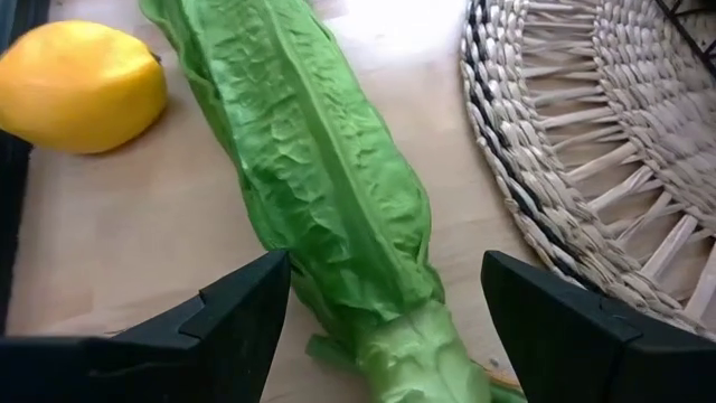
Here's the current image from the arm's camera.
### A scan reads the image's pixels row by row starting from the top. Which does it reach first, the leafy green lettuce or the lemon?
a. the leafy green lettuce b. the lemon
b.

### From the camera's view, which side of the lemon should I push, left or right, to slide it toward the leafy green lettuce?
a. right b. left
b.

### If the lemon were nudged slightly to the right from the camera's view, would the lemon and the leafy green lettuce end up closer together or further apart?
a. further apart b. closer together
b.

